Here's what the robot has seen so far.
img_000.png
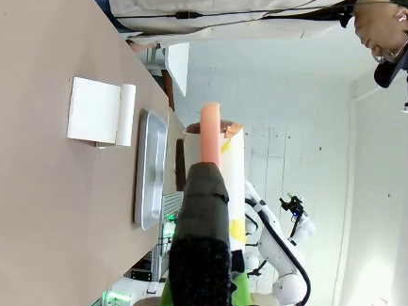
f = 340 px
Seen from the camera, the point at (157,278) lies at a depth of 236.8cm.
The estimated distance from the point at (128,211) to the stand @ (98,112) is 42.1cm.
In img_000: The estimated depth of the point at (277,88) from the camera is 391.3cm.
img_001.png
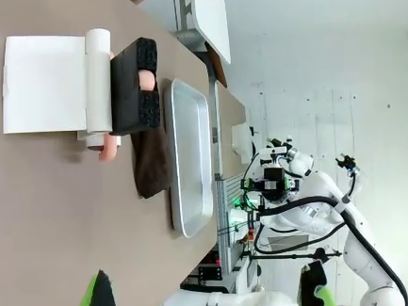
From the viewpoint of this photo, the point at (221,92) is 232.8cm away.
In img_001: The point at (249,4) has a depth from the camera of 289.0cm.
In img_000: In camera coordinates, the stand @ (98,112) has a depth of 54.8cm.
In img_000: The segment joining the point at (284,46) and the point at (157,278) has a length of 241.2cm.
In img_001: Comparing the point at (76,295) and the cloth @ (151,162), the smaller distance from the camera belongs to the point at (76,295).
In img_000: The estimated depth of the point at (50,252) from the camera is 47.5cm.
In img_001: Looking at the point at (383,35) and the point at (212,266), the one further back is the point at (383,35).
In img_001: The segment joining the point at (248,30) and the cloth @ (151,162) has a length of 322.7cm.
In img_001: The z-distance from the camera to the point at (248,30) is 347.7cm.
